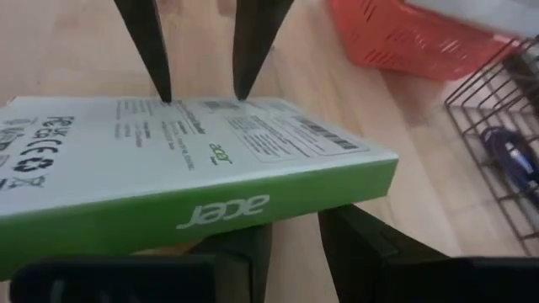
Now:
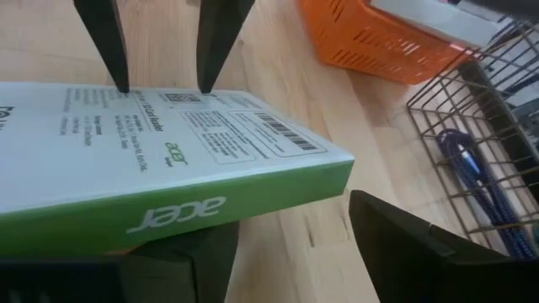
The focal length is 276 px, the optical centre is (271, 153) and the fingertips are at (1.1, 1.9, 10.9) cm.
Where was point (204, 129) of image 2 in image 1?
[244, 132]
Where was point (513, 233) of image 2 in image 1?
out of view
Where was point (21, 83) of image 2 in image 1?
[79, 100]
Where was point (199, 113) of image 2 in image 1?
[238, 117]
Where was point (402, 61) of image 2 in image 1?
[439, 58]
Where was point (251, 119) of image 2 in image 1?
[289, 122]
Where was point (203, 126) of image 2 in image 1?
[243, 129]
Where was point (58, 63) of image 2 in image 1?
[108, 80]
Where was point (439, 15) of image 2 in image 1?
[481, 6]
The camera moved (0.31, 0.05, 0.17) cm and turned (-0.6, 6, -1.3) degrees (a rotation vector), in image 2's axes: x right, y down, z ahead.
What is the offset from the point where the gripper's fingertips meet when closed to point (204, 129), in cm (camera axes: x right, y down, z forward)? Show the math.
Match in image 1: (244, 132)
Lens distortion: small
Corrected for the turn = (244, 132) rotated by (0.6, -6, 1.3) degrees = (215, 128)
Disparity in x = 215 - 204 = 11 px
Pixels from centre = 215 - 271 = -56 px
Depth = (focal length * move right - pixels from centre * move ahead) / disparity = (276 * 0.31 - (-56) * 0.17) / 11 = (85.56 - (-9.52)) / 11 = 95.08 / 11 = 8.6 cm
Right of the camera = (x - centre x) * depth / focal length = (204 - 271) * 8.6 / 276 = -2.1 cm
Down from the camera = (y - centre y) * depth / focal length = (129 - 153) * 8.6 / 276 = -0.7 cm
Offset = (right, down, depth) - fingertips = (-2.1, -0.7, 8.6) - (1.1, 1.9, 10.9) = (-3.2, -2.6, -2.3) cm
Between the fingers? no
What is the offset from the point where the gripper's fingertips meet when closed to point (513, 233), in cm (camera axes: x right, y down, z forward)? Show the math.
Match in image 1: out of view, so can't triangulate
Depth ≈ 21.5 cm
Right of the camera ≈ 19.2 cm
Down from the camera ≈ 6.4 cm
Offset = (right, down, depth) - fingertips = (19.2, 6.4, 21.5) - (1.1, 1.9, 10.9) = (18.1, 4.5, 10.6) cm
Between the fingers? no
